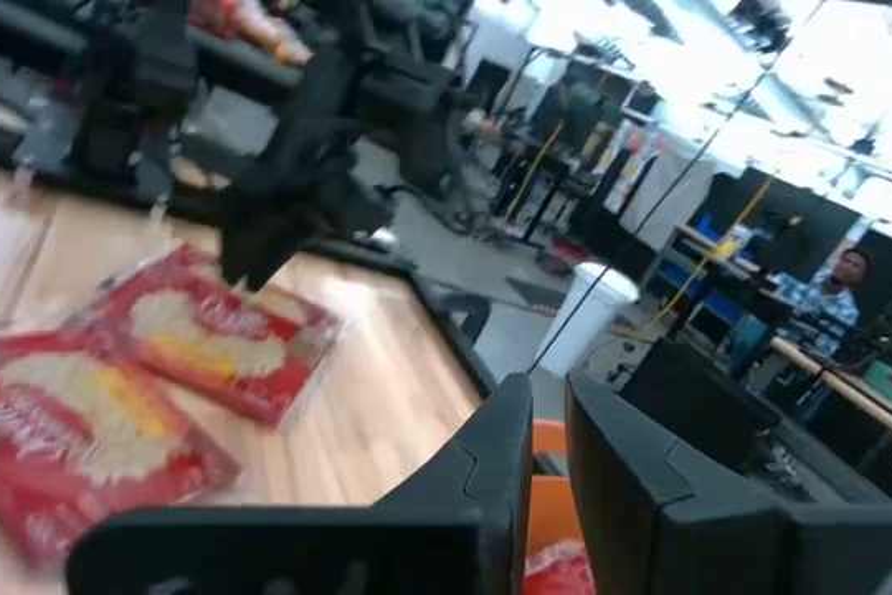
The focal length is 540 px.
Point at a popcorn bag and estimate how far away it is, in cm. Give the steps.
Pixel: (238, 346)
Edges: (122, 281), (314, 377)
Size in pixels = sqrt((314 - 122)^2 + (377 - 281)^2) = 215 px
Real size: about 17.4 cm
Distance from the camera = focal length * real size / size in pixels = 540 * 17.4 / 215 = 43.7 cm
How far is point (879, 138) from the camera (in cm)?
398.0
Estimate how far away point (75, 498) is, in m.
0.273
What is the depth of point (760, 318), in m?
2.766
